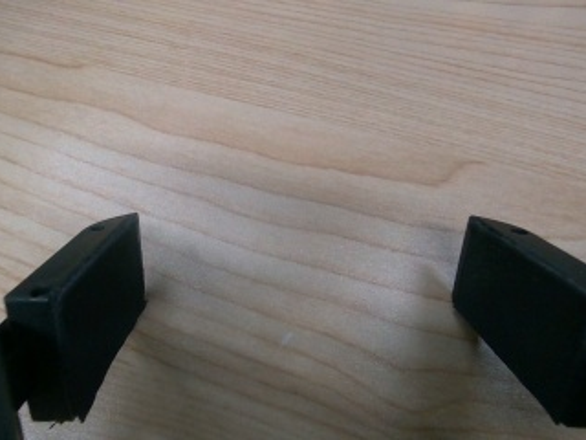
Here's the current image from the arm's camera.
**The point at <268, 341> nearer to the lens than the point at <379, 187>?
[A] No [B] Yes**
[B]

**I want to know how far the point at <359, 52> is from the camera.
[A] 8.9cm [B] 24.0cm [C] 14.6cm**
[C]

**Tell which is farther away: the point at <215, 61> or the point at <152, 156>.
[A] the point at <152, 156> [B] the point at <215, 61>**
[B]

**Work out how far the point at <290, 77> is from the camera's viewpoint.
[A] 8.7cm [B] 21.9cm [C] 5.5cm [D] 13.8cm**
[D]

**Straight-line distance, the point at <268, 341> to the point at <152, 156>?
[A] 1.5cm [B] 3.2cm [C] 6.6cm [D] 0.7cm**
[C]

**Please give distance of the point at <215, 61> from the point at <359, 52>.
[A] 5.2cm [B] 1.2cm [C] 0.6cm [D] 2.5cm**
[A]

